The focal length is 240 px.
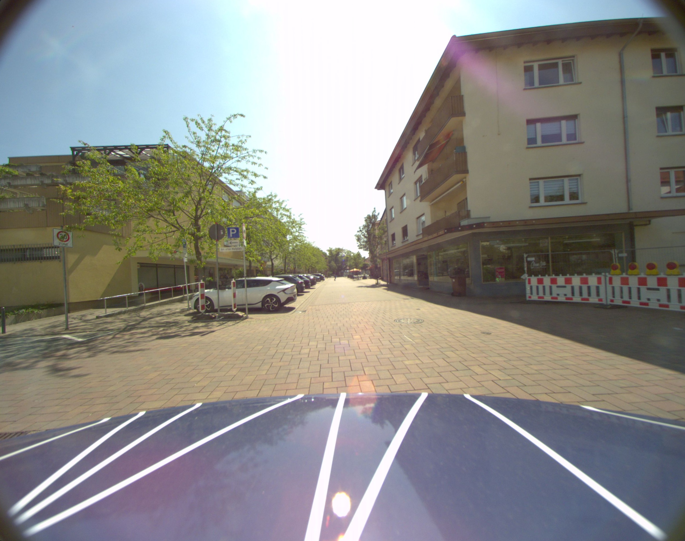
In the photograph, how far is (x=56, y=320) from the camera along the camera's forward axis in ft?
35.8

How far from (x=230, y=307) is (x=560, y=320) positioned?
11.6m

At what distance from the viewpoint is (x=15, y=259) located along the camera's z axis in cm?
1160

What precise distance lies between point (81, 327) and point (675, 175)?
2647 centimetres

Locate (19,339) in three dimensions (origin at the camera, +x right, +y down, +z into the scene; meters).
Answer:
(-10.48, 2.15, 7.76)

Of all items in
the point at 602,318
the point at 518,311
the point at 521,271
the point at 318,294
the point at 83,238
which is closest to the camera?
the point at 602,318

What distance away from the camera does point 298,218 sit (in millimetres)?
29543

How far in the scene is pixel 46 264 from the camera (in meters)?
11.7

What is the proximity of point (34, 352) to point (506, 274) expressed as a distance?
20.8 m

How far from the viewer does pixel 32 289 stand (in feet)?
38.3

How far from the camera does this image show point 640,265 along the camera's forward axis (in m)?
11.1

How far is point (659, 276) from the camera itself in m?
11.0

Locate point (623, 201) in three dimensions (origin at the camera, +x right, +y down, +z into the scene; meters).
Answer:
(12.96, -3.31, 11.14)

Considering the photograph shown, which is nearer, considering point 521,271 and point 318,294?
point 521,271

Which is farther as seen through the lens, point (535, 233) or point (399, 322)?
point (535, 233)

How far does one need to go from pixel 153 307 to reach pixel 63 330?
4.36 metres

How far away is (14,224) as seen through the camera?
11578 millimetres

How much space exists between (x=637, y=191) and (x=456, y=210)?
7.74 metres

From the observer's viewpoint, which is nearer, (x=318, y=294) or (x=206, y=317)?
(x=206, y=317)

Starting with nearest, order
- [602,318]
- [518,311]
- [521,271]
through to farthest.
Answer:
[602,318] → [518,311] → [521,271]

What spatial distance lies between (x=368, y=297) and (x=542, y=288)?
28.8 feet

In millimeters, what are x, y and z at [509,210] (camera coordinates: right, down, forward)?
(7922, -3000, 11490)

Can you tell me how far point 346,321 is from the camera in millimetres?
8103
